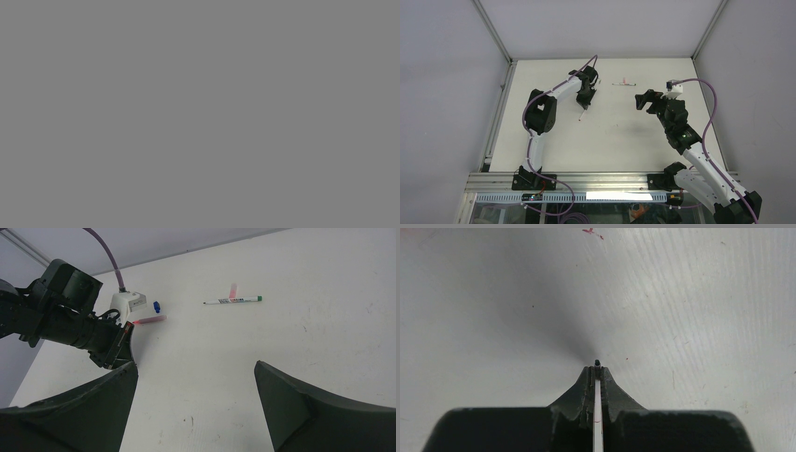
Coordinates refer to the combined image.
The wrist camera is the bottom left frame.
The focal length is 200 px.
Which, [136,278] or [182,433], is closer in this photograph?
[182,433]

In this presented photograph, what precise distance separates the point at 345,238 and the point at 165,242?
460 millimetres

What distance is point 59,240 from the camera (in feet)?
2.208

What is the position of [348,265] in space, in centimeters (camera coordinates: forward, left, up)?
(38.8, -29.1, 14.9)

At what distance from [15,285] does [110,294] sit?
0.354 meters

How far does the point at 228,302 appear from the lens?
45.5cm

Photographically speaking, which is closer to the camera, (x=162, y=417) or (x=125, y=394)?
(x=125, y=394)

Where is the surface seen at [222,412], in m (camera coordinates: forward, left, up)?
(0.351, -0.043, -0.125)

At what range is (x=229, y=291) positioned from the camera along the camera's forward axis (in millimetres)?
471

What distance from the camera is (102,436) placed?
95 mm

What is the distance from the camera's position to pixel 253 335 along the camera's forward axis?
0.397m

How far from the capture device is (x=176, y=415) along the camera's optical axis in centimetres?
38.1

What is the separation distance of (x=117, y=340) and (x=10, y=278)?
0.623 m

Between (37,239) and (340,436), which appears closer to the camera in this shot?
(340,436)

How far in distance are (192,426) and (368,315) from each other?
355mm

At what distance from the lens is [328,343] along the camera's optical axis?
0.337 meters

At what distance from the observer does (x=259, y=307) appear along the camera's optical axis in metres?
0.422
